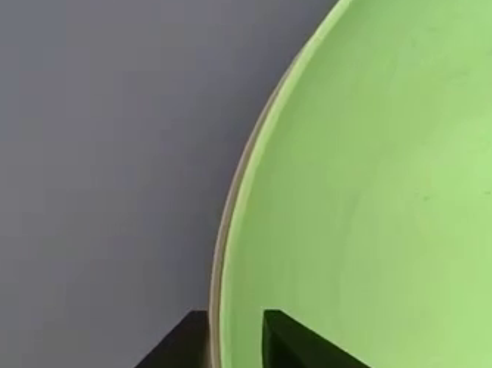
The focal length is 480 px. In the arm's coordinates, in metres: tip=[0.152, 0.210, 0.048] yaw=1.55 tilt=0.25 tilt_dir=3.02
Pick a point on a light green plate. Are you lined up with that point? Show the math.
Light green plate: pixel (441, 225)
Where the gripper would land: (220, 299)
Error right in the picture ≈ 0.075 m
Error up in the picture ≈ 0.021 m
Picture right, in the arm's axes = (cos(yaw), sin(yaw)) = (cos(1.55), sin(1.55)) = (0.021, 1.000)
Picture up, in the arm's axes = (-sin(yaw), cos(yaw)) = (-1.000, 0.021)
Move = error right · picture right + error up · picture up = 0.075 · (0.021, 1.000) + 0.021 · (-1.000, 0.021) = (-0.019, 0.075) m
Goal = tip + move = (0.152, 0.210) + (-0.019, 0.075) = (0.133, 0.285) m
Distance to move = √((-0.019)² + 0.075²) = 0.077 m
Lined up (within 0.02 m)? 0.077 ≥ 0.02, so no
